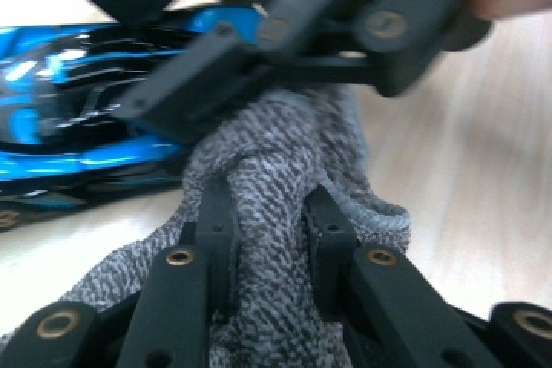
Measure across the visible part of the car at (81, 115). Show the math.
True span ~ 6.4 cm
Endpoints: (74, 25), (88, 203)
Span in the image = sqrt((88 - 74)**2 + (203 - 25)**2) = 179 px
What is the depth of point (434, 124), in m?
0.163
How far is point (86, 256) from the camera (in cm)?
10.9
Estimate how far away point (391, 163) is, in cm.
14.8
